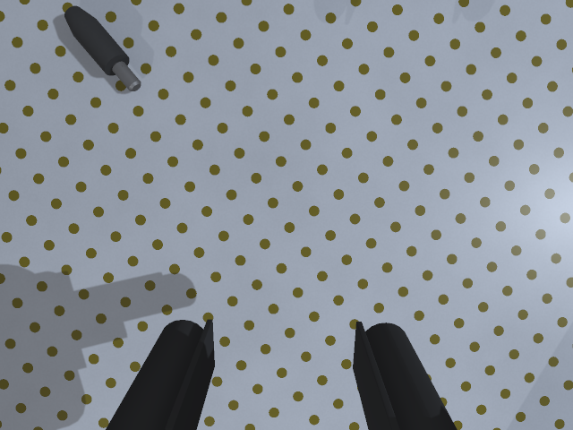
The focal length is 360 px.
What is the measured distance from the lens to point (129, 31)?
141 mm

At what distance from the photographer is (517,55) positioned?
0.471ft

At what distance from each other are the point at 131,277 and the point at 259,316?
5.4 cm

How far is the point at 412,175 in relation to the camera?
14.5 cm

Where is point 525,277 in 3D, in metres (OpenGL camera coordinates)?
(0.098, -0.026, -0.147)

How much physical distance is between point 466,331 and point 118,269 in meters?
0.145

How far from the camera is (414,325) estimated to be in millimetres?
147

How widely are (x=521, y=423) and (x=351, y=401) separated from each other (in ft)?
0.237

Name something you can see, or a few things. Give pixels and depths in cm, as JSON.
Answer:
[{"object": "plug", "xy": [101, 47], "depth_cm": 13.0}]

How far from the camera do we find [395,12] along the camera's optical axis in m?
0.142

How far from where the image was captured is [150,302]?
145 mm

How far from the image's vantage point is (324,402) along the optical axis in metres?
0.148

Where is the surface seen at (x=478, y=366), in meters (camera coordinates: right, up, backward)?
(0.080, -0.063, -0.148)

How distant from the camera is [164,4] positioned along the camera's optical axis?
140 millimetres

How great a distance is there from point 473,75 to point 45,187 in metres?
0.177
